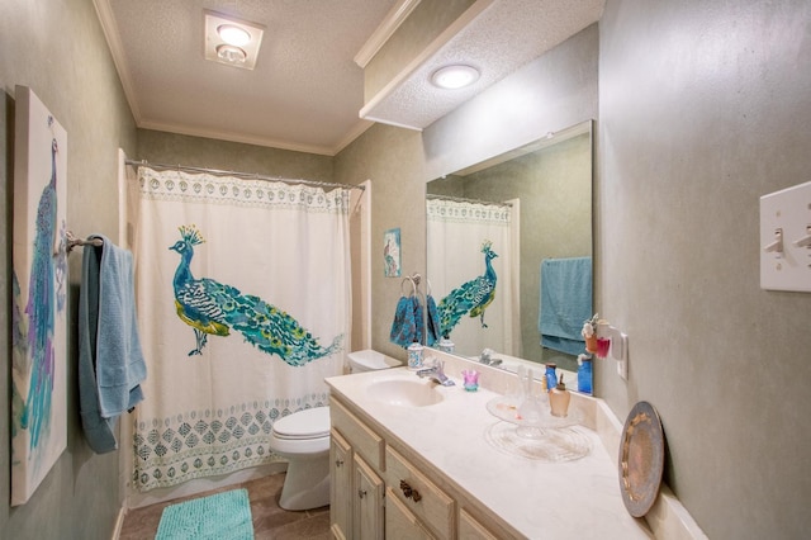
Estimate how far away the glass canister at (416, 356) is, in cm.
215.8
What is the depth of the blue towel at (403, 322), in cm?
223.4
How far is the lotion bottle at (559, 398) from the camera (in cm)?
126.8
